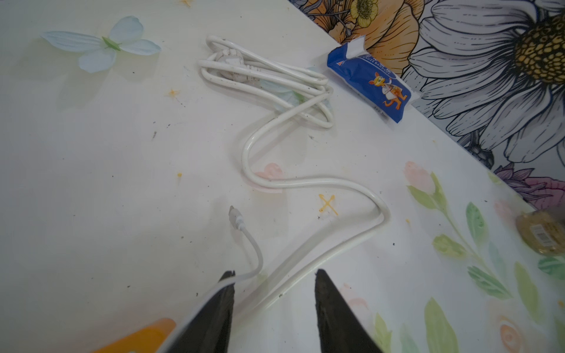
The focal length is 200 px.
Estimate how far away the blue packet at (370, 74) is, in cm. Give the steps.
Real span: about 13.2 cm
Opposite edges: (340, 46), (405, 106)
Span in pixels = sqrt((405 - 340)^2 + (106 - 46)^2) = 88 px
Distance from the camera = focal length * real span / span in pixels = 200 * 13.2 / 88 = 30.0 cm
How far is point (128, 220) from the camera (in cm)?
16.2
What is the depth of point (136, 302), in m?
0.140
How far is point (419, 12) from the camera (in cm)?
33.8
